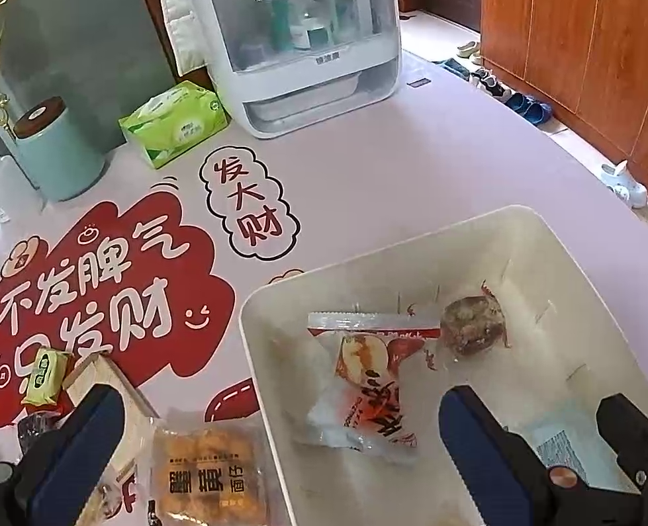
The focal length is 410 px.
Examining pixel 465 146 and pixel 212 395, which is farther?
pixel 465 146

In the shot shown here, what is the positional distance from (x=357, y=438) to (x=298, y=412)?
51 millimetres

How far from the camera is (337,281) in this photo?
277 millimetres

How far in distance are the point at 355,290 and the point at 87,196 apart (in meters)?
0.42

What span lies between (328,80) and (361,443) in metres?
0.40

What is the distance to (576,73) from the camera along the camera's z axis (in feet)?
4.49

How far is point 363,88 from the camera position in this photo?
517 millimetres

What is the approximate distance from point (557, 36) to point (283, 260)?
174.9 cm

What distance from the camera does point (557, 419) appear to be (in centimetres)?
24.3

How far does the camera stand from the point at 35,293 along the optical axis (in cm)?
39.3

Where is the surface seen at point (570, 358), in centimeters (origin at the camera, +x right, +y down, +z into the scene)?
(19.4, 7.1, 26.9)

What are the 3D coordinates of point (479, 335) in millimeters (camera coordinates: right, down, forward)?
(118, 53, 287)

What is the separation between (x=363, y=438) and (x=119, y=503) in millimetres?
198

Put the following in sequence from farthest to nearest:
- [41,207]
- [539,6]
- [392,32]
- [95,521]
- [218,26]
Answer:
1. [539,6]
2. [41,207]
3. [392,32]
4. [218,26]
5. [95,521]

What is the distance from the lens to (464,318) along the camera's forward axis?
0.963 feet

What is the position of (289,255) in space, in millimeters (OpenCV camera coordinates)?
(-33, -8, 386)

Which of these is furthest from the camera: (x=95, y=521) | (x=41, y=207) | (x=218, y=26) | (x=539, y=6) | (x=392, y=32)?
(x=539, y=6)

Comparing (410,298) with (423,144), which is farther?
(423,144)

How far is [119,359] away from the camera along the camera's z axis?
1.087 ft

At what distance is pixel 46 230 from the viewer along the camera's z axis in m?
0.46

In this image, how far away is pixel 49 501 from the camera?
58 millimetres

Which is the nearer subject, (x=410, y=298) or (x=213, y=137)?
(x=410, y=298)

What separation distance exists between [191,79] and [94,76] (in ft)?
0.51
